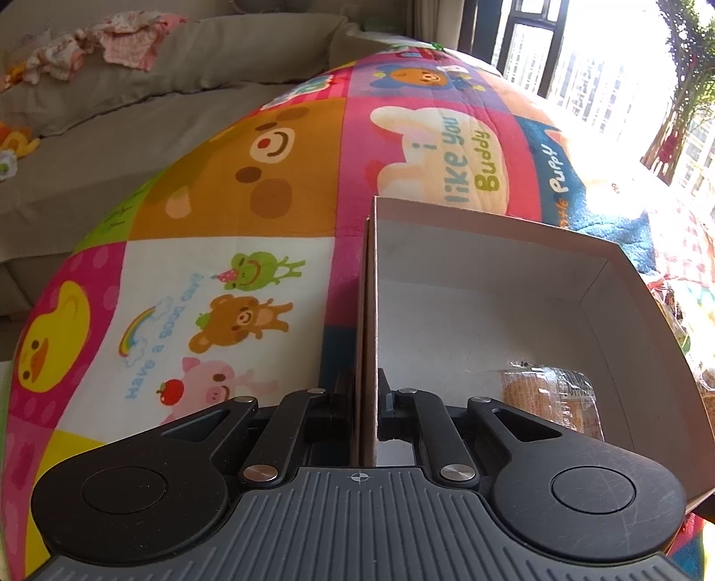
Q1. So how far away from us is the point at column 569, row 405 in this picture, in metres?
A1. Somewhere near 0.141 m.

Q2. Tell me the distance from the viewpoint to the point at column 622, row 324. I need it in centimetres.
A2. 18.2 cm.

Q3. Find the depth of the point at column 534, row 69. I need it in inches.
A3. About 88.3 in from the camera.

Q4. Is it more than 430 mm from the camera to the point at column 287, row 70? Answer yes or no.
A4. Yes

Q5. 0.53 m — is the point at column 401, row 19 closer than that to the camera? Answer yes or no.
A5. No

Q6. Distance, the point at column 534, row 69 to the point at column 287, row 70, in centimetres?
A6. Just about 261.5 cm.

